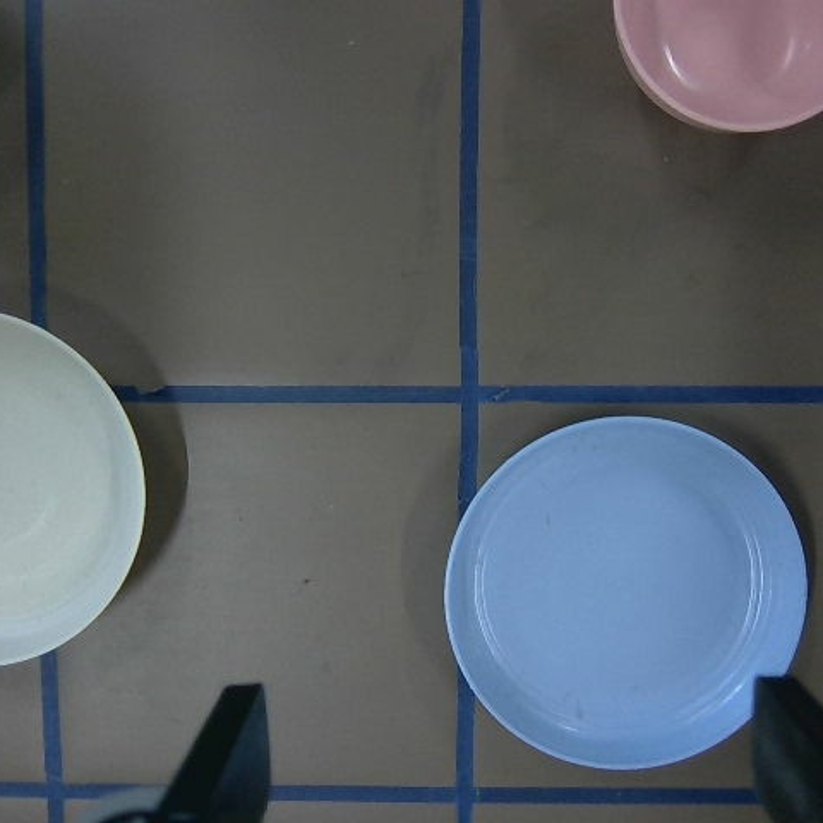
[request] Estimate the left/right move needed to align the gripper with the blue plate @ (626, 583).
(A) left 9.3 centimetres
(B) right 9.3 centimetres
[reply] (B)
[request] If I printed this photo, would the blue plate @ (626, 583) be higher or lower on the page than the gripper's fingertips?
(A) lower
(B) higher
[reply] (B)
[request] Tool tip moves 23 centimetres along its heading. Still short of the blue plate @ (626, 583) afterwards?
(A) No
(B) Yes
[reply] (B)
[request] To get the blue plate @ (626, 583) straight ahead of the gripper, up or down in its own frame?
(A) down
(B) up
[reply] (A)
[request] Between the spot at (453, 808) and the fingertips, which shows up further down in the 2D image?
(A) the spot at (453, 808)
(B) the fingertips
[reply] (A)
